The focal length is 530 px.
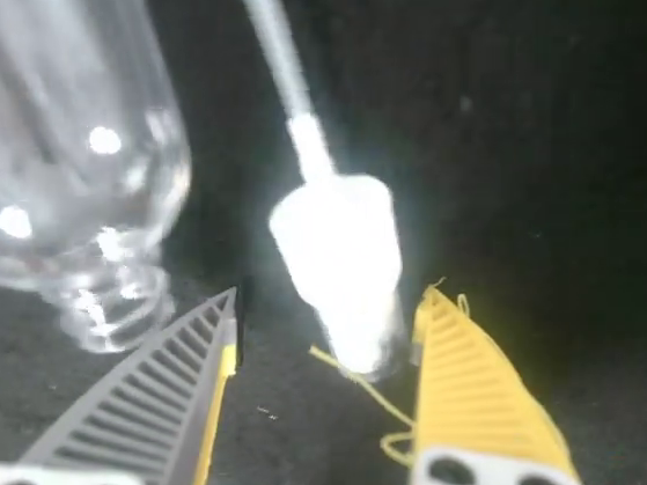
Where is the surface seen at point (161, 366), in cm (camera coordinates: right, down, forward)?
(-3.1, 2.4, 10.0)

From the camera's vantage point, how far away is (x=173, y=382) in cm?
9.8

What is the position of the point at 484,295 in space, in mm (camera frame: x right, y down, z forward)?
(43, 14, 143)

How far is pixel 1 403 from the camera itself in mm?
144

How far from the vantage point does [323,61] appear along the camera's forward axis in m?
0.108

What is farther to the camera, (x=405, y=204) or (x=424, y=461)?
(x=405, y=204)

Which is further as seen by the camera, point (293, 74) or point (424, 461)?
point (293, 74)

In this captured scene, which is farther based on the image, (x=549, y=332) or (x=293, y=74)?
(x=549, y=332)

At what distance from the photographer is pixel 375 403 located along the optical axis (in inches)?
6.26

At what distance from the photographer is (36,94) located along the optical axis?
4.16 inches

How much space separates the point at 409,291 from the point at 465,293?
0.015m

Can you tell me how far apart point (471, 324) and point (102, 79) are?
92mm

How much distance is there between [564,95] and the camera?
0.385 feet

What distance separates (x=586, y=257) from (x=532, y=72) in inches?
2.06

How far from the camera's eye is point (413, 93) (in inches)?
4.45

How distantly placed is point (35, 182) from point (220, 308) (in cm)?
5.0

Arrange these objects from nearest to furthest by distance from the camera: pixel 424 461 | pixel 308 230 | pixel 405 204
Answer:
pixel 424 461 → pixel 308 230 → pixel 405 204

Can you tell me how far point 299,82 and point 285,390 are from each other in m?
0.087

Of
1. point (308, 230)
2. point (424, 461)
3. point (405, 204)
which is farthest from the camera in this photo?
point (405, 204)

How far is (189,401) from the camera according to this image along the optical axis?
0.095 m

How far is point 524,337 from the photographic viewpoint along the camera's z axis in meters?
0.151

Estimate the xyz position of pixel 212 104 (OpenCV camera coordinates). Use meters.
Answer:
(-0.024, -0.029, 0.110)

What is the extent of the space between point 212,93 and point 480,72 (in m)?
0.057
